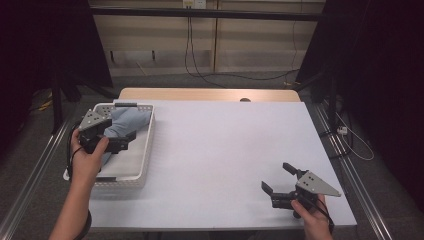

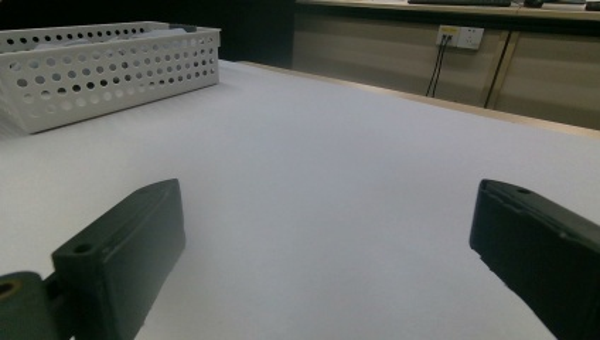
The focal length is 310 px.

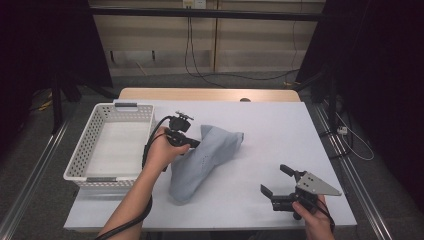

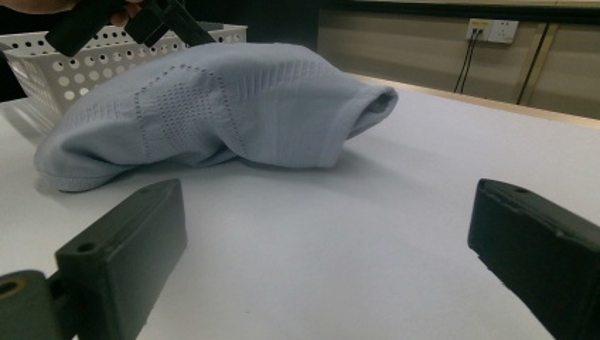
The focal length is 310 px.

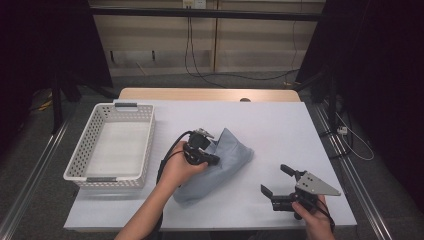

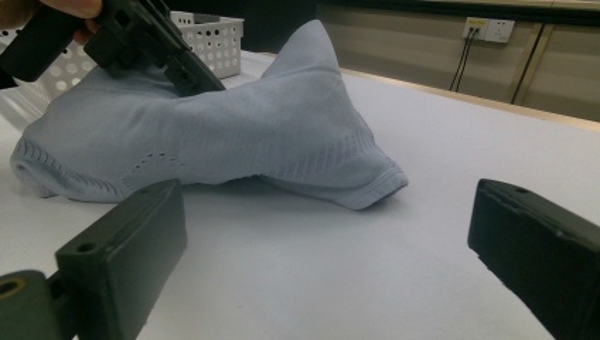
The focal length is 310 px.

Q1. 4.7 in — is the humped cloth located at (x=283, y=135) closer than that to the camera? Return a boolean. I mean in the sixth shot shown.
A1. false

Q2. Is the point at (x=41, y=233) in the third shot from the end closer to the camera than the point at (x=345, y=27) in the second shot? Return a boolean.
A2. true

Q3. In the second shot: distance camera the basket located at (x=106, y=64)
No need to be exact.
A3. about 14 in

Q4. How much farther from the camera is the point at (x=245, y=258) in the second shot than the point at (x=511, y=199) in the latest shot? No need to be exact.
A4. 4 in

